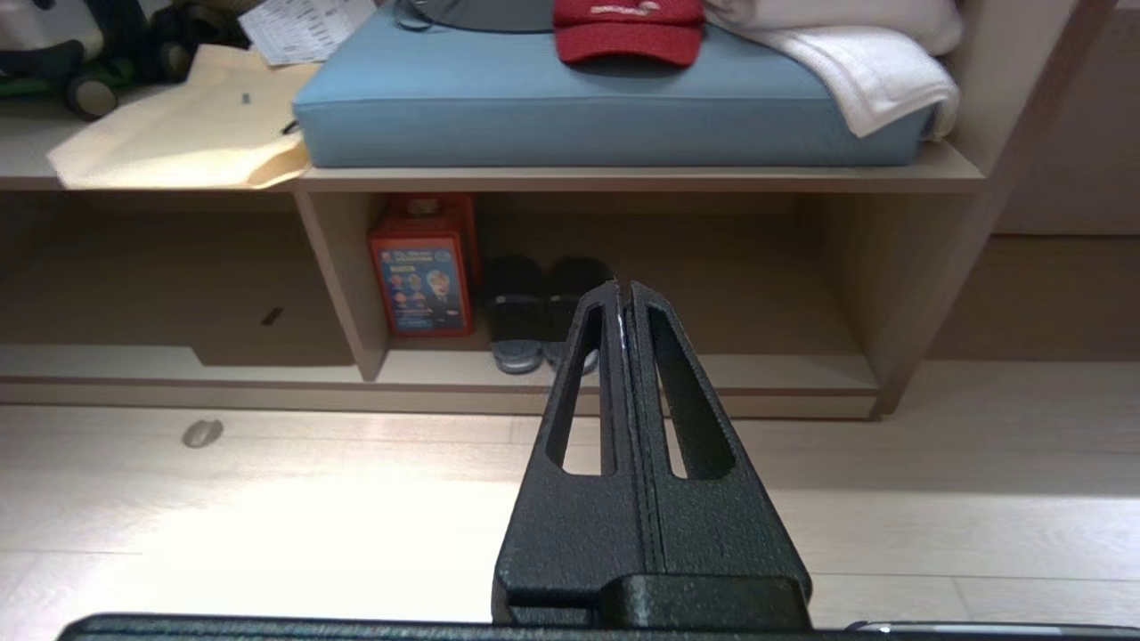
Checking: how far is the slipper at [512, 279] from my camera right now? ~103.8 cm
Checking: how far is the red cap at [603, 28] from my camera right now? ~67.2 cm
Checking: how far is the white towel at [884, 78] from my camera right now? ~61.3 cm
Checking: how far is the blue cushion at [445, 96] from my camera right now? ~64.3 cm
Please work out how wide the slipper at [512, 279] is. ~9.8 cm
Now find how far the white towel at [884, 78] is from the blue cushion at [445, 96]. ~47.6 cm
